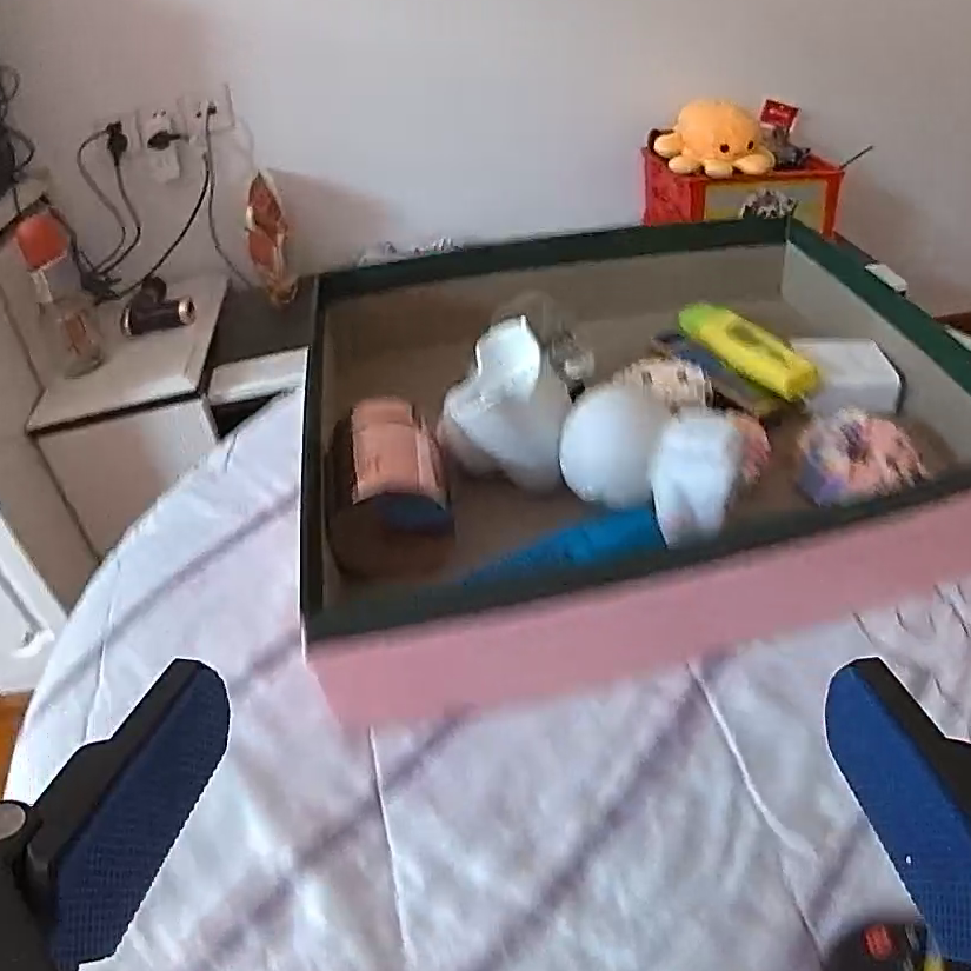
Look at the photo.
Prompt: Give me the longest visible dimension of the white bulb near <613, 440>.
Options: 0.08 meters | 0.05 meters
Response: 0.05 meters

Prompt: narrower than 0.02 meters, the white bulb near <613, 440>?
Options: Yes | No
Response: No

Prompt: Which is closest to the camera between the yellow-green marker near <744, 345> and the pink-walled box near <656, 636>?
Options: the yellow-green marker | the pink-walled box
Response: the pink-walled box

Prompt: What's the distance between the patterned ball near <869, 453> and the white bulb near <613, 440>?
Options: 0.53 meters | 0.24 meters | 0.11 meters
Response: 0.11 meters

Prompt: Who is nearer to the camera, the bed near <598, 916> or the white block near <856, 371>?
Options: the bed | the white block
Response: the bed

